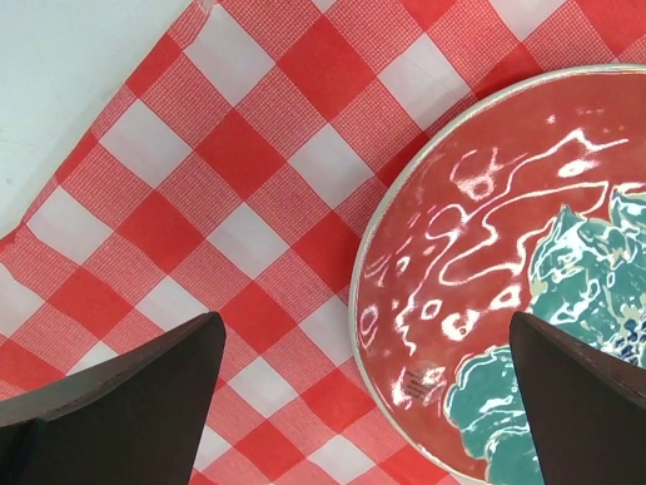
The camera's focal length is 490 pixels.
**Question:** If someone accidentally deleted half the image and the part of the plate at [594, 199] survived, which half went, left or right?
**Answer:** Left

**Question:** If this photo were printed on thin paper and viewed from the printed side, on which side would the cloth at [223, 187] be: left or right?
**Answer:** Left

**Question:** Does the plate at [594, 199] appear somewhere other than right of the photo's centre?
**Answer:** No

